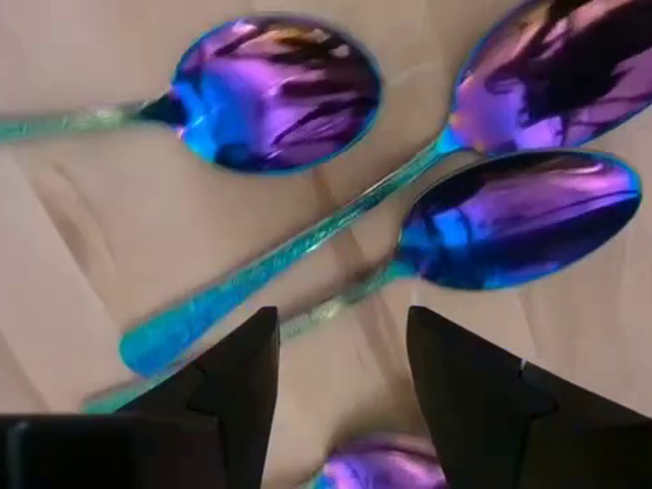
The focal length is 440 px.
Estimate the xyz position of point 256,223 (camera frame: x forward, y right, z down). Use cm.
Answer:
(14.8, -2.4, -0.7)

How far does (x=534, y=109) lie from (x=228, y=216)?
99 millimetres

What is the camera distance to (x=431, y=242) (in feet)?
0.47

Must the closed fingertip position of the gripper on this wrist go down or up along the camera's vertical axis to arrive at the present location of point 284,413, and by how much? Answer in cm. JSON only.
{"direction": "down", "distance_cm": 4.7}

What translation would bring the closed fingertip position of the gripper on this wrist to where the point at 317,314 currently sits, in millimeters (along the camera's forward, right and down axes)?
(48, -9, 6)

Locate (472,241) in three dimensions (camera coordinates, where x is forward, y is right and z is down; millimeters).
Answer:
(139, 45, -1)

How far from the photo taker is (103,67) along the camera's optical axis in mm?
134

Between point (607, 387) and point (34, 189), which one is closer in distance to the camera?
point (34, 189)

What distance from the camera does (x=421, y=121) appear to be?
0.14m

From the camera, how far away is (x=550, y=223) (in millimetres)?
134

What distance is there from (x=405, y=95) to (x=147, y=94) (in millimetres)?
81

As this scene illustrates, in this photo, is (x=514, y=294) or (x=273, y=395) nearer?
(x=273, y=395)

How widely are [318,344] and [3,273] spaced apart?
0.12 metres

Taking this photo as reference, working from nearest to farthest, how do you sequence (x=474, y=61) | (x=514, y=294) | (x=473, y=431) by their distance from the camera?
(x=473, y=431)
(x=474, y=61)
(x=514, y=294)

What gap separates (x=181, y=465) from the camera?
4.3 cm

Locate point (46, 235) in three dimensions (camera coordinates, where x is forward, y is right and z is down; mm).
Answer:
(150, -98, -3)

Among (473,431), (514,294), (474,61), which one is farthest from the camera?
(514,294)

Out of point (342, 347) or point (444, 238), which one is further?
point (342, 347)

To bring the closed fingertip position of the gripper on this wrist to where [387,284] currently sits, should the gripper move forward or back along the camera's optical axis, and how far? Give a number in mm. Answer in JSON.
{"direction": "forward", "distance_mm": 45}

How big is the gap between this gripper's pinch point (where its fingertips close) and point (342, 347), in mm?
56

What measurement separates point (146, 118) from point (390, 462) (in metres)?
0.15

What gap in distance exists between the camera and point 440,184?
0.14 metres

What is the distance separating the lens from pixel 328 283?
15.4 centimetres

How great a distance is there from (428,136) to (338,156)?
1.13 inches

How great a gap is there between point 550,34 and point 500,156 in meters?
0.03

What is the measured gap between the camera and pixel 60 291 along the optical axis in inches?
6.16

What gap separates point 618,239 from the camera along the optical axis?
0.15m
